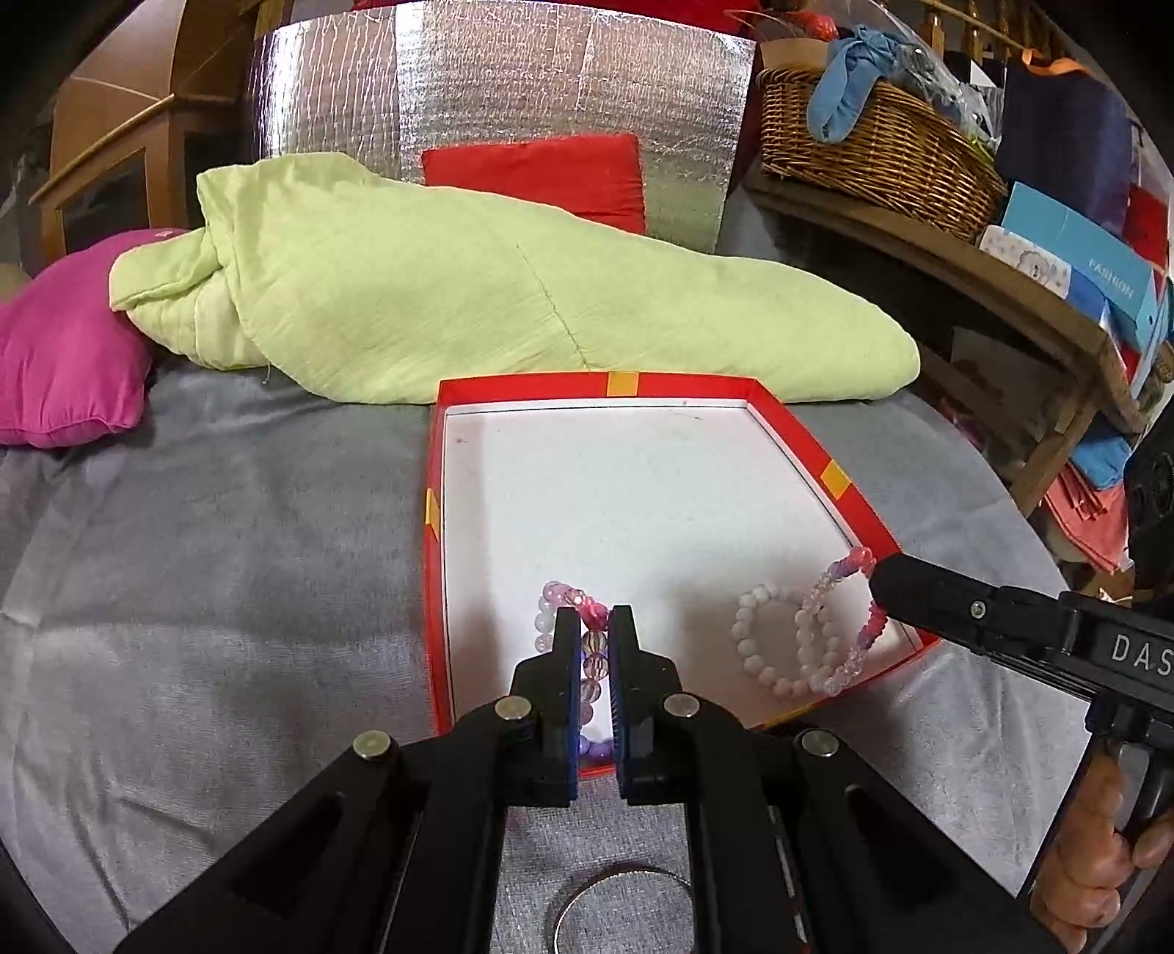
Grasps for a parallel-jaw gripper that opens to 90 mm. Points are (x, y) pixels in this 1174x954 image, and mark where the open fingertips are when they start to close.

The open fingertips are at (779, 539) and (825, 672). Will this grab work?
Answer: No

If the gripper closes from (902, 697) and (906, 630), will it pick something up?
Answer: No

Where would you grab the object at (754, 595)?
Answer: [[783, 647], [884, 643]]

